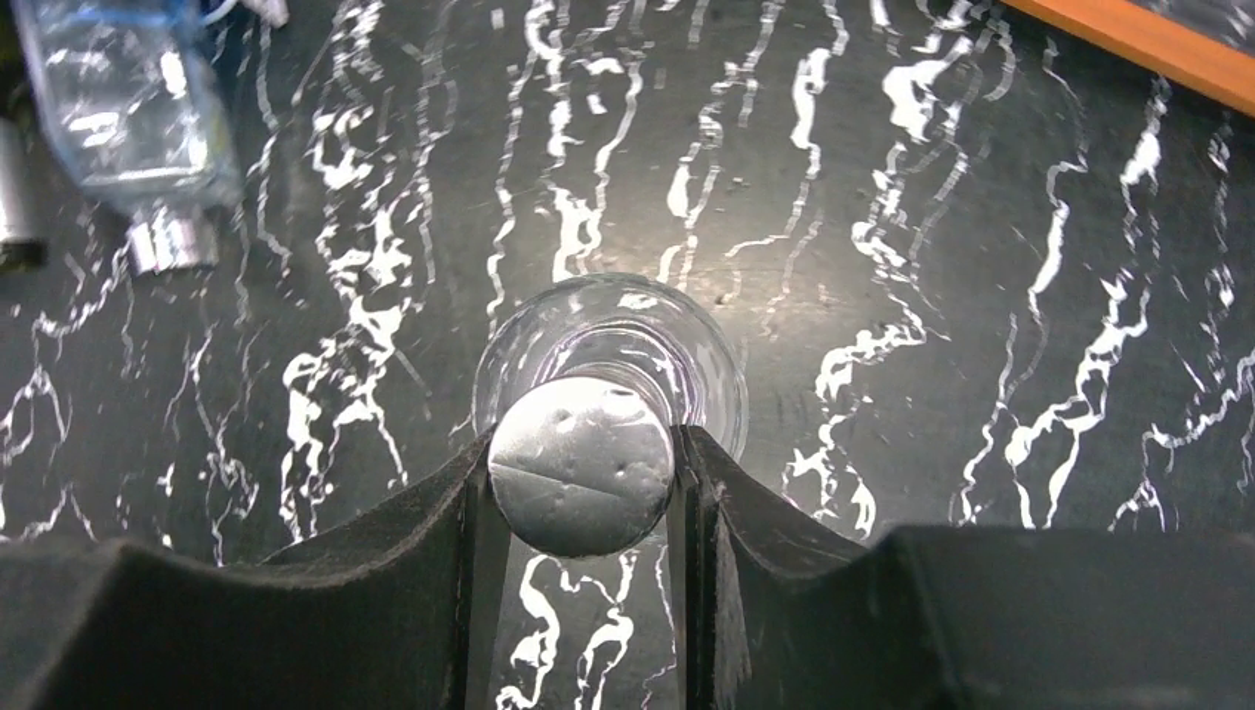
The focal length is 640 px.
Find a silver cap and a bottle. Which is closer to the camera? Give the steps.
Silver cap: pixel (582, 454), depth ≈ 11.8 cm
Bottle: pixel (132, 111), depth ≈ 27.7 cm
Comparison: 11.8 < 27.7
Answer: silver cap
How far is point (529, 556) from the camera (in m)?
0.35
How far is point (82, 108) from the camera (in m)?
0.27
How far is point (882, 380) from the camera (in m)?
0.34
